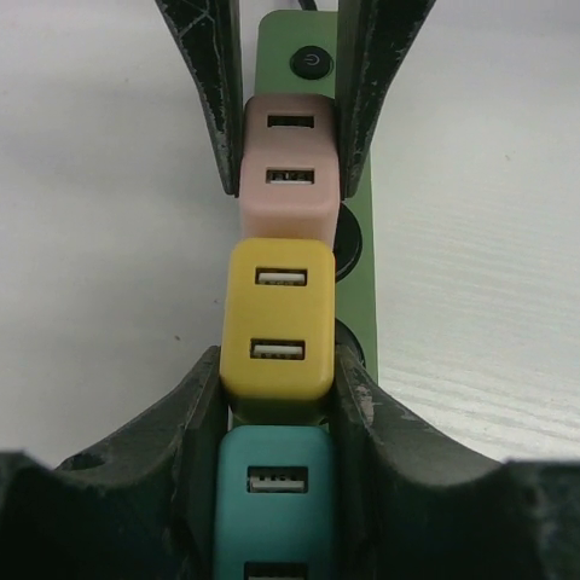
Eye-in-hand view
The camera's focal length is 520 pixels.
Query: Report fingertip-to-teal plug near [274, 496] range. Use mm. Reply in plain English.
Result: Approximately 51 millimetres.
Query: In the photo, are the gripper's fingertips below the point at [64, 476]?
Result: No.
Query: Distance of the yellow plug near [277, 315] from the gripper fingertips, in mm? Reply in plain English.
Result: 33 millimetres from the fingertips.
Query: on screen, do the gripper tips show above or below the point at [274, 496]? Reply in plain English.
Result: In the shot, the gripper tips are above the point at [274, 496].
